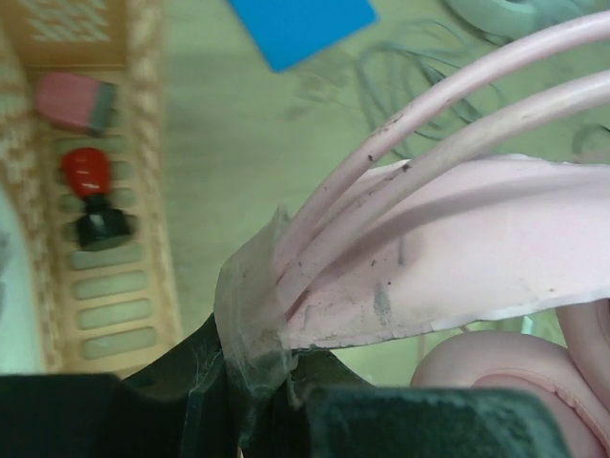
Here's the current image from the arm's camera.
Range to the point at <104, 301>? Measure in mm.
321 mm
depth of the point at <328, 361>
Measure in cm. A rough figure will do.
8 cm
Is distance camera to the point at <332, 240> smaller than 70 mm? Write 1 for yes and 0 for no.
0
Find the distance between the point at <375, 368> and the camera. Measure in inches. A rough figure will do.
16 in
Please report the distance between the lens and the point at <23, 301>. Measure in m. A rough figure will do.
0.28 m
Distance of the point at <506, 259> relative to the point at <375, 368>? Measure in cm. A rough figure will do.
36 cm
